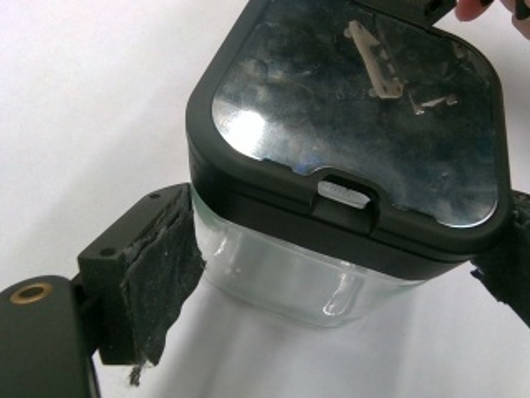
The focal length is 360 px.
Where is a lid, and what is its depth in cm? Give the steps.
Pixel: (348, 95)
Edges: (199, 84), (505, 157)
Span in the image = √((505 − 199)² + (157 − 84)²) = 315 px
Real span ≈ 7.7 cm
Depth = focal length × real span ÷ span in the image = 360 × 7.7 ÷ 315 = 8.8 cm
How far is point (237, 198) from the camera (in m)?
0.075
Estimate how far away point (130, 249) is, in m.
0.065
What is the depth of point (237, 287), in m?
0.136
